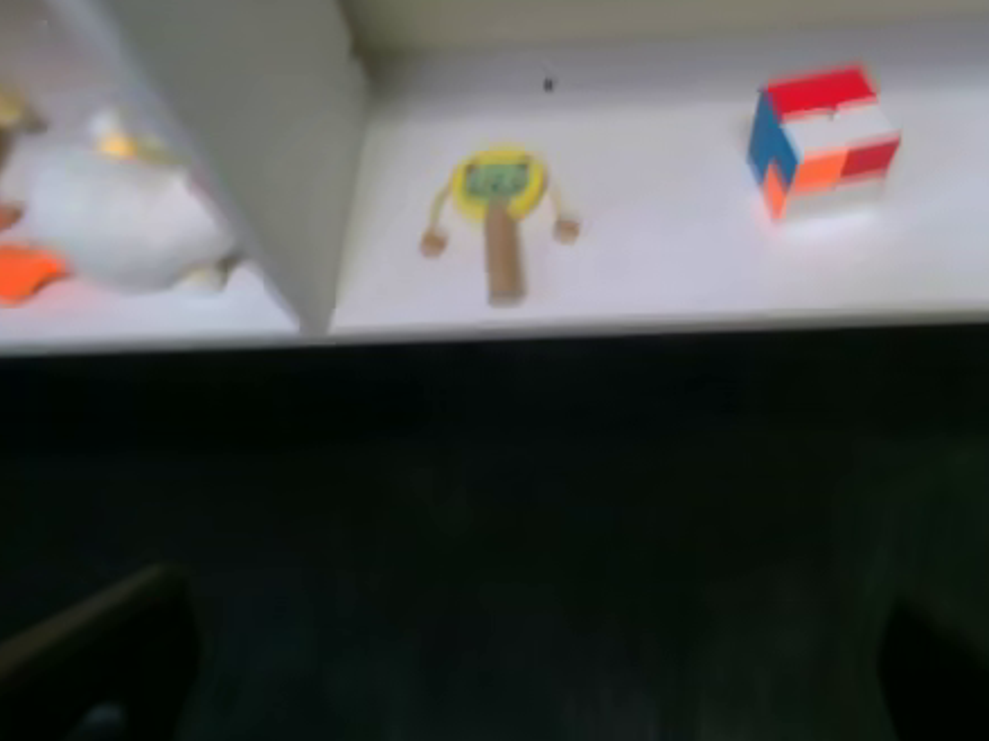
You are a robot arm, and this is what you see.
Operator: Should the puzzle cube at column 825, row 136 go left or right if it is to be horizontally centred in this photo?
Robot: Left
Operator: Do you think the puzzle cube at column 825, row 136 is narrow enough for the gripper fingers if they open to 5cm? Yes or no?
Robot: No
